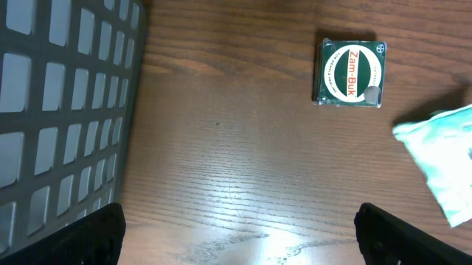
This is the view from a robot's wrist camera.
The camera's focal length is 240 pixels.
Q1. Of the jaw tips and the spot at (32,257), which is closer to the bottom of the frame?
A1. The spot at (32,257)

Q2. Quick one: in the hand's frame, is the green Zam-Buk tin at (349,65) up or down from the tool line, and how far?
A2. Up: 1.1 inches

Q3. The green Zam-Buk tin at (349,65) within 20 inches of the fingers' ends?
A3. Yep

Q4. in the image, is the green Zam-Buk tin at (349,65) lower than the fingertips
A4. Nope

